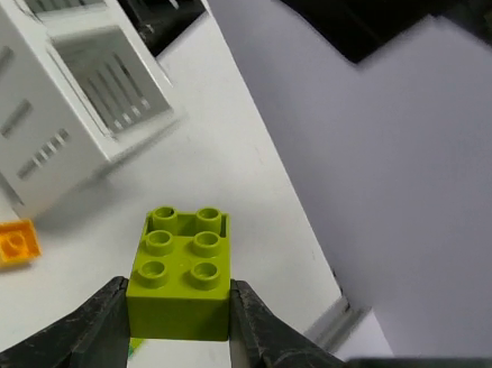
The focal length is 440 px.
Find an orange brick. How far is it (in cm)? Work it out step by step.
Location: (14, 244)
Edges: (6, 222), (19, 267)
Size in the image = √((19 − 6)² + (267 − 222)²) = 47 px
Real size ≈ 3.7 cm
Distance = focal length × real size / size in the image = 440 × 3.7 / 47 = 34.6 cm
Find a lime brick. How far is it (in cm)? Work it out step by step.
Location: (179, 267)
Edges: (130, 277), (229, 277)
Size in the image = 229 − 130 = 99 px
Real size ≈ 3.1 cm
Distance = focal length × real size / size in the image = 440 × 3.1 / 99 = 13.8 cm
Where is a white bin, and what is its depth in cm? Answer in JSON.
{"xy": [14, 91], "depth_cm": 30.1}
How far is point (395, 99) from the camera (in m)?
0.632
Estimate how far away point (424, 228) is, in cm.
66.0
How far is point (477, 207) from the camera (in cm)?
60.9
